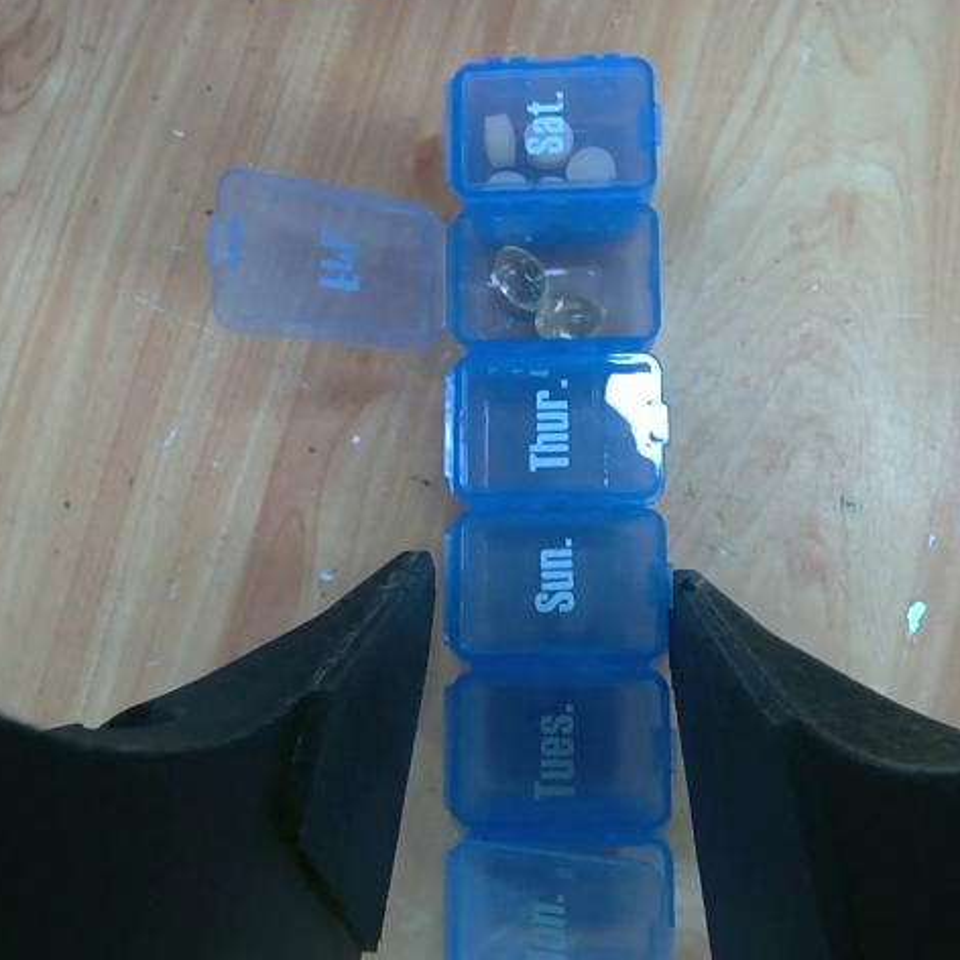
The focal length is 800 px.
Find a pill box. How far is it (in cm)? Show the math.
Position in the image: (542, 582)
Edge pixels: (557, 511), (557, 657)
Apparent span = 657 - 511 = 146 px
True span ≈ 2.5 cm
Distance from the camera = focal length × true span / apparent span = 800 × 2.5 / 146 = 13.7 cm
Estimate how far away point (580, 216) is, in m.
0.15
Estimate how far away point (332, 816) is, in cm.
8.4
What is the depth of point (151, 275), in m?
0.17
